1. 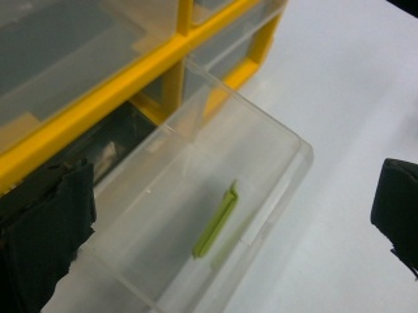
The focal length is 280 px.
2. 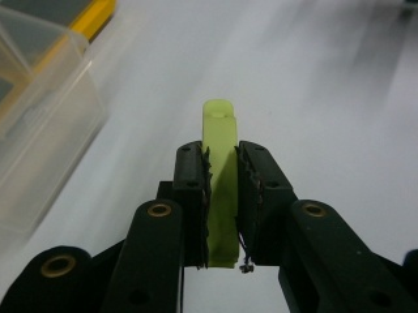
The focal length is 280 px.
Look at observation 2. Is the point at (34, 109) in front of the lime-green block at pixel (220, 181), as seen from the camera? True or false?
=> false
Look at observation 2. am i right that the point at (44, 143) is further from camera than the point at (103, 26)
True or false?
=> false
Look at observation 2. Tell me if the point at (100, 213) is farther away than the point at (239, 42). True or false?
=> false
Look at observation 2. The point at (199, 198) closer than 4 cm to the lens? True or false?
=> false
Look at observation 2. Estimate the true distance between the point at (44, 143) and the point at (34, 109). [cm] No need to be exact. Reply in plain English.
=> It's about 3 cm.
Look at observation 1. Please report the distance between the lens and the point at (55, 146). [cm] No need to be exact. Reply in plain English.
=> Looks like 13 cm.
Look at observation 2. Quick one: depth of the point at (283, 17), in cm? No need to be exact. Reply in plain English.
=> Roughly 32 cm from the viewpoint.
